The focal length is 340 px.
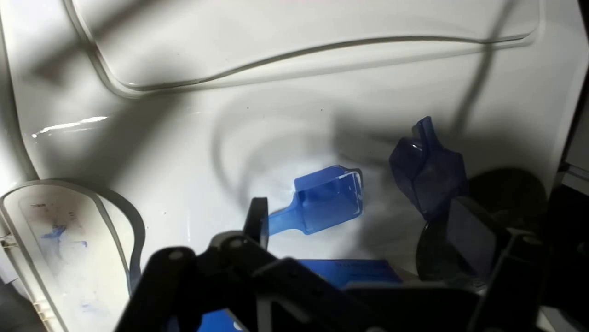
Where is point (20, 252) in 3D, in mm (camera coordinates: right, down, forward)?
(-282, 86, 345)

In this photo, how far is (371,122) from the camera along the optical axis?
0.402m

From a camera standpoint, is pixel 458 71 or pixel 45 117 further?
pixel 458 71

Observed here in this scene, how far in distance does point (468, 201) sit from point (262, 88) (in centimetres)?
24.8

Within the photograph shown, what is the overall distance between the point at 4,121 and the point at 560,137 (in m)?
0.679

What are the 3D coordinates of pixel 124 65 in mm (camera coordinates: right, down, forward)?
(-162, -96, 318)

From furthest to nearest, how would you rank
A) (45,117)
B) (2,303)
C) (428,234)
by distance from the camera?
(428,234)
(2,303)
(45,117)

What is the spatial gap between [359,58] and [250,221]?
286 millimetres

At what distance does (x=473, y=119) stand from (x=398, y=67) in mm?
140

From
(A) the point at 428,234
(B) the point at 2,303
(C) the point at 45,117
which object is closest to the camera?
(C) the point at 45,117

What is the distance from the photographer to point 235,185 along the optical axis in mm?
386

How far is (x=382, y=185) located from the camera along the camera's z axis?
44.6cm

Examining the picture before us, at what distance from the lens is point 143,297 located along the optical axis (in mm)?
90

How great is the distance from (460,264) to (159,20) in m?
0.532

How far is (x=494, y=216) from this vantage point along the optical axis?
49.9 centimetres

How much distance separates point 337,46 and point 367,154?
13.6cm

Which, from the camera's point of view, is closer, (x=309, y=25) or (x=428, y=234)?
(x=309, y=25)

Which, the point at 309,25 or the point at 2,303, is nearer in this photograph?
the point at 309,25

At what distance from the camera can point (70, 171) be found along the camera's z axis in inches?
13.08

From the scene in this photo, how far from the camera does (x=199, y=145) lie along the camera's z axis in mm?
355

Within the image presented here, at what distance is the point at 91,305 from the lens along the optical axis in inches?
15.20

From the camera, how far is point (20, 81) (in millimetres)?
294

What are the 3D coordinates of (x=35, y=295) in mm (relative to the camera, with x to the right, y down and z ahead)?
(-285, 139, 368)
